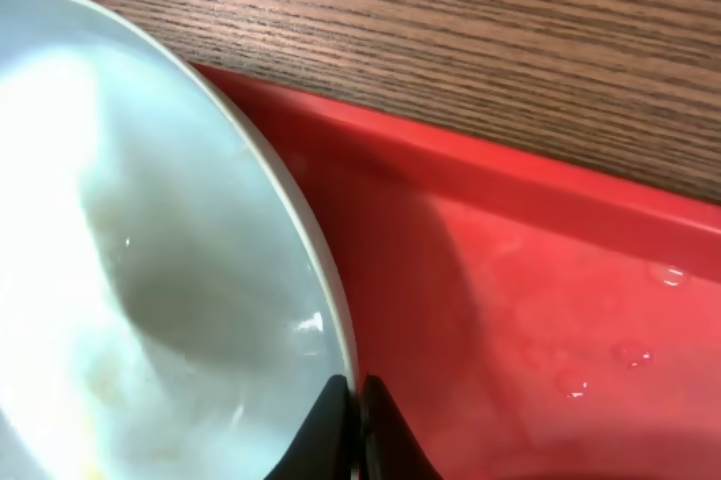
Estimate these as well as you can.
[request] What's the approach distance from the fingertips to the red tray at [572, 297]? Report lengths in cm. Leave out the unit.
[reply] 1.9
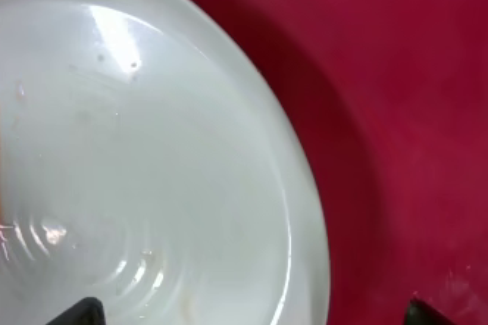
[request] What's the approach distance from the fingertips to the plate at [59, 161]? Report lengths in cm. Leave out the unit.
[reply] 7.3
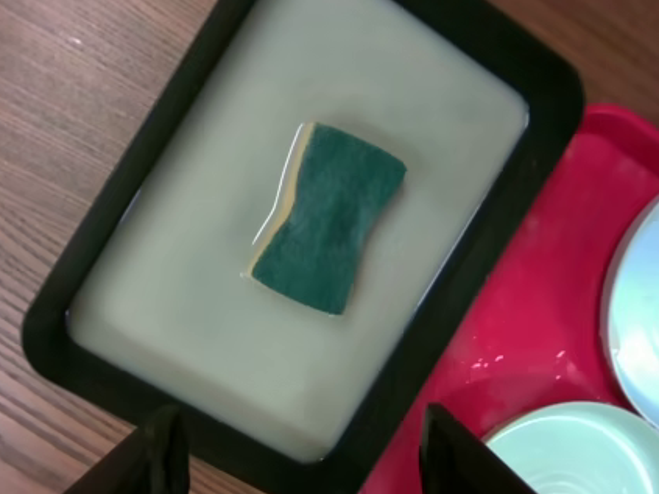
[request] What's the approach distance from the fingertips to the red tray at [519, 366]? Report lengths in cm. Leave out the unit.
[reply] 17.6
